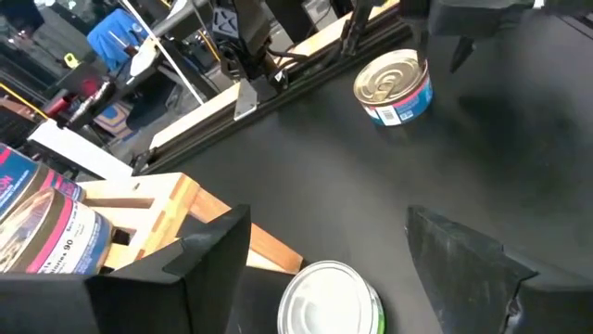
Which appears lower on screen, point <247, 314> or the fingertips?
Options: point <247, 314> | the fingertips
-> point <247, 314>
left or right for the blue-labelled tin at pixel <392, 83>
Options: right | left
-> right
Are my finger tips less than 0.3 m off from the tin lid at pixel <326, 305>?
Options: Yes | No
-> Yes
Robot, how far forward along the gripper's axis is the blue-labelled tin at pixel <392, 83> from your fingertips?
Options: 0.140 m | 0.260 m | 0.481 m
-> 0.260 m
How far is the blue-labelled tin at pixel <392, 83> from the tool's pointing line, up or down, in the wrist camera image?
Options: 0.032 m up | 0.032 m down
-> 0.032 m up
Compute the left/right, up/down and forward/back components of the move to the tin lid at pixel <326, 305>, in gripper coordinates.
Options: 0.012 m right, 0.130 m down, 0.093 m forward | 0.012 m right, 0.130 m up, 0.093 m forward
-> 0.012 m right, 0.130 m down, 0.093 m forward
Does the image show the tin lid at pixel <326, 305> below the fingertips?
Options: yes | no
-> yes
